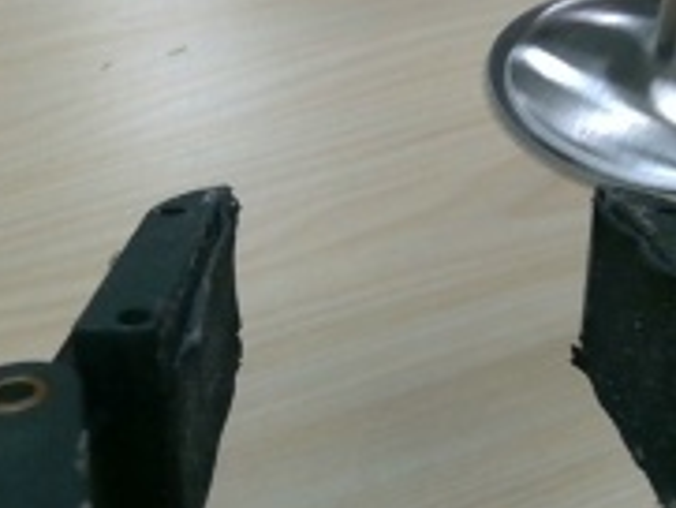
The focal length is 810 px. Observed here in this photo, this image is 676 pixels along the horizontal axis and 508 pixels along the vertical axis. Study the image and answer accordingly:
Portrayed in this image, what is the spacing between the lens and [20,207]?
0.319m

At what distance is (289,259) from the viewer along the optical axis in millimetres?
303

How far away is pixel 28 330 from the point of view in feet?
0.917

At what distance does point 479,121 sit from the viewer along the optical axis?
1.152 ft

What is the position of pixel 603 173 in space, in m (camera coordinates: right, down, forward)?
(0.105, -0.032, 0.316)

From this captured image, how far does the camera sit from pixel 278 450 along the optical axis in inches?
9.91

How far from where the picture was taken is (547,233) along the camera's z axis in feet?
1.022

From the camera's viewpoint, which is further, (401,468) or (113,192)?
(113,192)

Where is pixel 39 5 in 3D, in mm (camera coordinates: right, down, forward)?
(-156, -130, 414)

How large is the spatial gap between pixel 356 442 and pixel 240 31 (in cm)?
22.9

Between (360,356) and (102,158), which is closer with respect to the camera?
(360,356)

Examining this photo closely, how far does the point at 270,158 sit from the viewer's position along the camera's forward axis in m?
0.339

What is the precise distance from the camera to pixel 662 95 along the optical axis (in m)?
0.326

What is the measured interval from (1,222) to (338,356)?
144 mm

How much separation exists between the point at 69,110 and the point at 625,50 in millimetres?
245

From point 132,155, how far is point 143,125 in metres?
0.020

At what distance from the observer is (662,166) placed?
1.027ft

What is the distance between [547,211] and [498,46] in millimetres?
88

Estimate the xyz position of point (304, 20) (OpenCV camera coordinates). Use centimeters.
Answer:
(-1.7, -11.9, 40.2)

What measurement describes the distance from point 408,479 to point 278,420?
45mm
